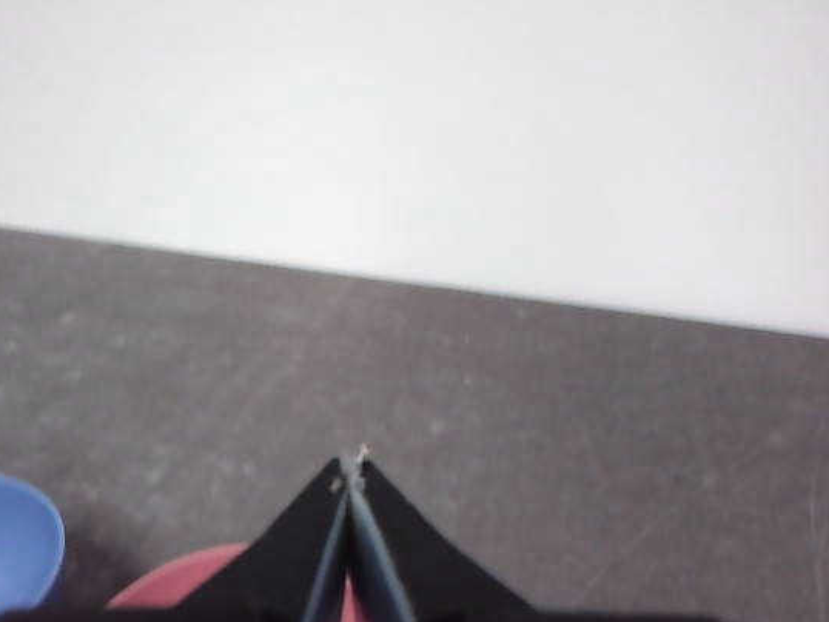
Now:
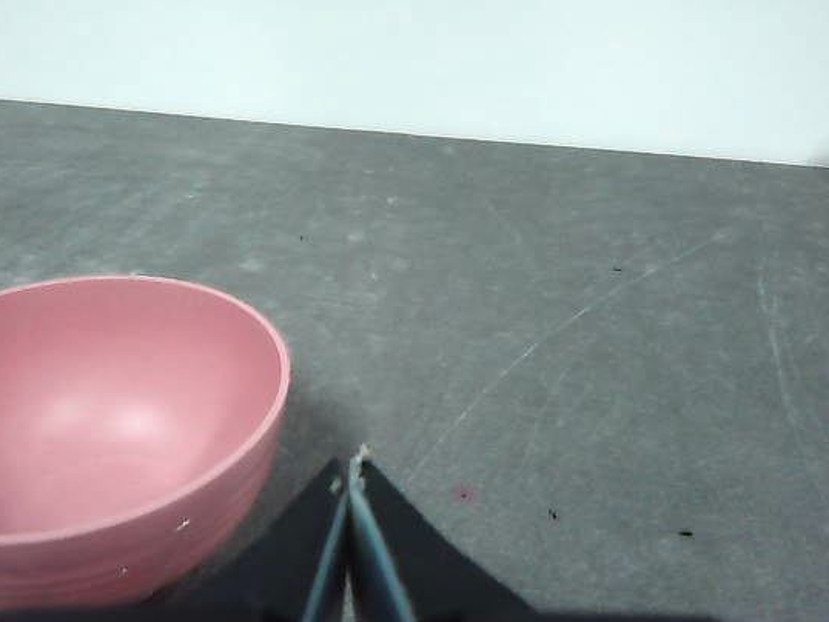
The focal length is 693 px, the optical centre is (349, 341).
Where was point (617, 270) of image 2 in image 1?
[677, 480]
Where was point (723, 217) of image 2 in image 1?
[781, 413]
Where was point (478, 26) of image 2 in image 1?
[551, 206]
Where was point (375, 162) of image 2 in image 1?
[452, 329]
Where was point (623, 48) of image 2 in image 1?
[688, 231]
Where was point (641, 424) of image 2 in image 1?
out of view
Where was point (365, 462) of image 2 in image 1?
on the gripper
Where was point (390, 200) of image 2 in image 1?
[467, 381]
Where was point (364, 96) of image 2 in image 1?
[443, 257]
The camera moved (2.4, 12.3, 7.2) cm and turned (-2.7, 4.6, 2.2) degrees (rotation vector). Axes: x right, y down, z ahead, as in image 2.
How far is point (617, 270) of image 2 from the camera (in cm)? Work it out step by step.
In image 1: (677, 480)
Lens distortion: small
Corrected for the turn = (677, 480) rotated by (2.7, -4.6, -2.2) degrees = (613, 431)
Parallax in y = 431 - 270 = 161 px
Pixels from centre = 431 - 341 = 90 px
Depth = (focal length · move down - pixels from centre · move ahead) / parallax = (693 · 12.3 - 90 · 7.2) / 161 = (8523.9 - 648) / 161 = 7875.9 / 161 = 48.9 cm
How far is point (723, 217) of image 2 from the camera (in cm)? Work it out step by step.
In image 1: (781, 413)
Lens distortion: small
Corrected for the turn = (781, 413) rotated by (2.7, -4.6, -2.2) degrees = (708, 363)
Parallax in y = 363 - 217 = 146 px
Pixels from centre = 363 - 341 = 22 px
Depth = (focal length · move down - pixels from centre · move ahead) / parallax = (693 · 12.3 - 22 · 7.2) / 146 = (8523.9 - 158.4) / 146 = 8365.5 / 146 = 57.3 cm
